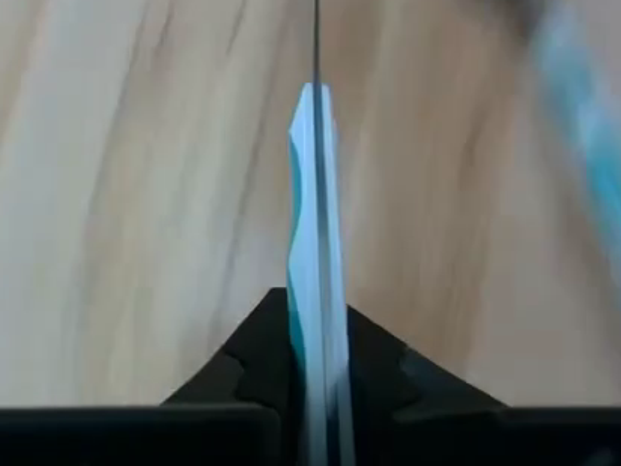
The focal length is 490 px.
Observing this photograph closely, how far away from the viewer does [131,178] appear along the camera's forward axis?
165 mm

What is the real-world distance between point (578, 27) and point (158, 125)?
0.138 meters

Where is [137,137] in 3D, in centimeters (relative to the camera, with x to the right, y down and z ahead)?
(-6.2, -3.4, 16.7)

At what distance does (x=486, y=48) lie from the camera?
0.159 meters

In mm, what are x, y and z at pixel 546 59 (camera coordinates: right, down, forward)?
(72, -53, 157)

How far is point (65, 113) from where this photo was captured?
0.171 m

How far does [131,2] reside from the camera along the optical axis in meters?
0.175

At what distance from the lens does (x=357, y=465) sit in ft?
0.233

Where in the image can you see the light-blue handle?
(305,275)

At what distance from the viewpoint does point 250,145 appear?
0.162m

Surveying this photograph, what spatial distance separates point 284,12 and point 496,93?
0.246ft

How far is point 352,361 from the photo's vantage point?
0.073 metres

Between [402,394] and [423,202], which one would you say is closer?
[402,394]

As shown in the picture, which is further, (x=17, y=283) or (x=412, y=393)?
(x=17, y=283)

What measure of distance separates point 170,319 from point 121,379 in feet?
0.085

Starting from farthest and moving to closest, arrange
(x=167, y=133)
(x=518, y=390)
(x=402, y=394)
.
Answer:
(x=167, y=133) > (x=518, y=390) > (x=402, y=394)

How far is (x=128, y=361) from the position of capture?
156mm

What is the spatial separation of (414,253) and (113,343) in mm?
102
